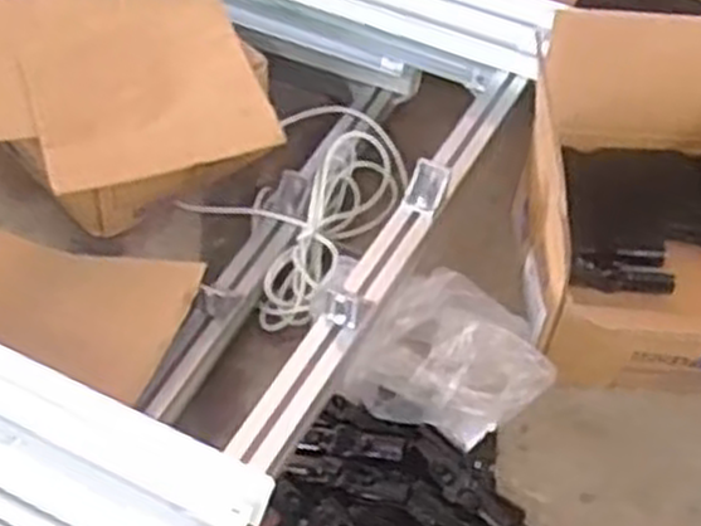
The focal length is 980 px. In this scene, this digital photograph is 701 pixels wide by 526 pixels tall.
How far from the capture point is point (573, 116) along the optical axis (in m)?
1.203

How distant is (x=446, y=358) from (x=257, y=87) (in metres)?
0.440

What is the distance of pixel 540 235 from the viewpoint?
106.9 cm

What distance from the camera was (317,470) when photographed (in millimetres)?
949

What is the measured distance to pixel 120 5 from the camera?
1346 mm

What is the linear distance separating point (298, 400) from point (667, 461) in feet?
1.339

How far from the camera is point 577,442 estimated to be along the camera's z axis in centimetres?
102.1

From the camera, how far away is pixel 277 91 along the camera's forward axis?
136.7 centimetres

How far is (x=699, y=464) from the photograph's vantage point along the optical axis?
1.000 m

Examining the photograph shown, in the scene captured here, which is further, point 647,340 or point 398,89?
point 398,89

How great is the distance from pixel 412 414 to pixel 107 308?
35.4cm

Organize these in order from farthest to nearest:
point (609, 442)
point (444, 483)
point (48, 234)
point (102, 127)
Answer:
point (48, 234) → point (102, 127) → point (609, 442) → point (444, 483)

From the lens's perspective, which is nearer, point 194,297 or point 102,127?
point 194,297

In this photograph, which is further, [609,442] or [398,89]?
[398,89]

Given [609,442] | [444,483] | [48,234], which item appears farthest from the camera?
[48,234]

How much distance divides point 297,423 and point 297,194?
1.335ft

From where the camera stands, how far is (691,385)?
3.482ft

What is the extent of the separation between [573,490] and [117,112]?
0.663 metres

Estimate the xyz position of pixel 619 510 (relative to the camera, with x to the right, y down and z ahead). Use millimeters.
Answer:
(268, 246, 966)

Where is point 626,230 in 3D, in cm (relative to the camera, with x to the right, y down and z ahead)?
(30.0, -3.4, 107.7)

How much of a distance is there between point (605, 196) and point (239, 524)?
614mm

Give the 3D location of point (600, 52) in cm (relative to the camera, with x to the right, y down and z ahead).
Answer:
(29.3, -24.6, 117.3)

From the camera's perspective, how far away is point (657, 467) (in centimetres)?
100.0
